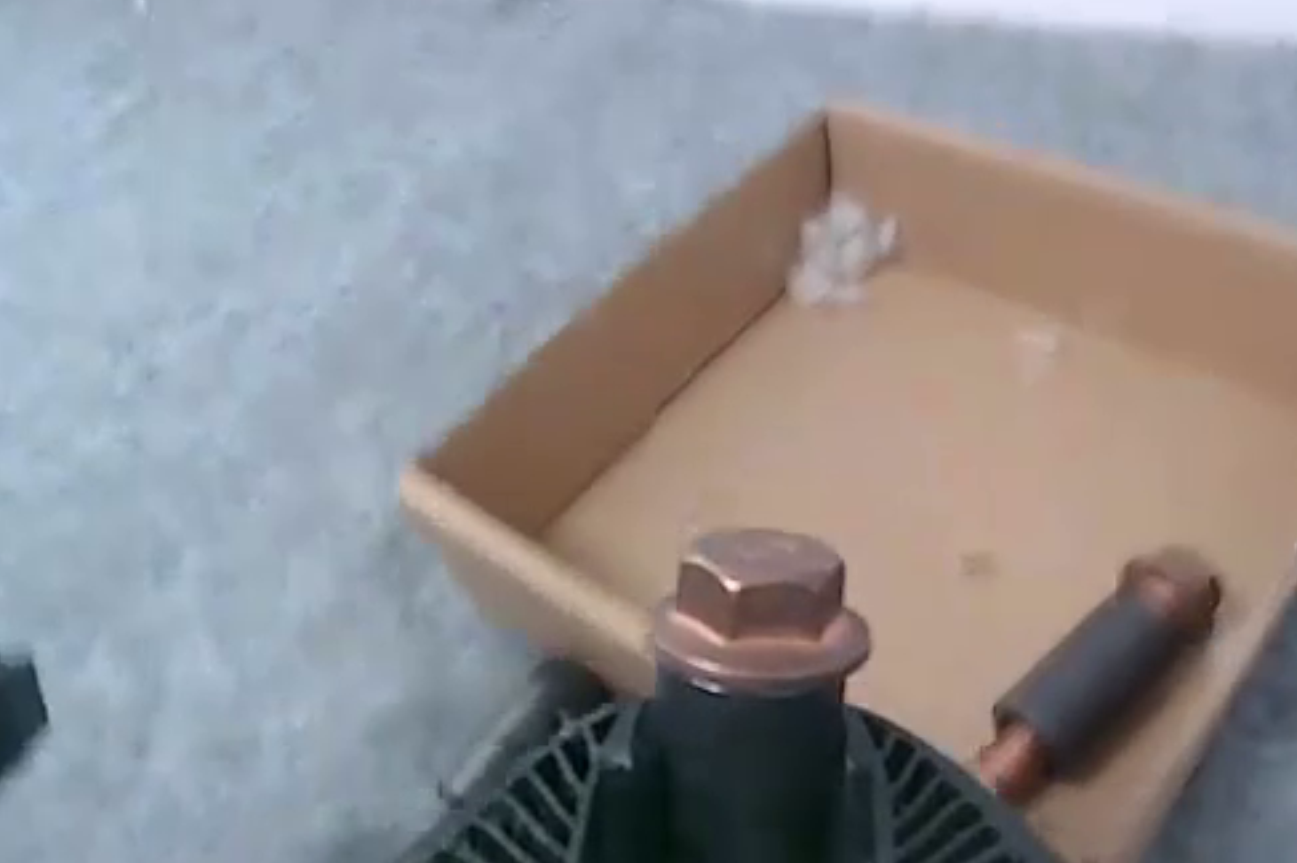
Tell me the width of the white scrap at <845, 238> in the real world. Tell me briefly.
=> To fit around the white scrap at <845, 238>, the fingers should spread 0.020 metres.
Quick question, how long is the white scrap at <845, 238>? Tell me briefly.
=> End to end, the white scrap at <845, 238> spans about 0.029 metres.
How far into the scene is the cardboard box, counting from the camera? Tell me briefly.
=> From where the picture was taken, the cardboard box is about 0.294 metres away.
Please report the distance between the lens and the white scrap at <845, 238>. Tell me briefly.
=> The white scrap at <845, 238> is at a depth of 0.319 metres.
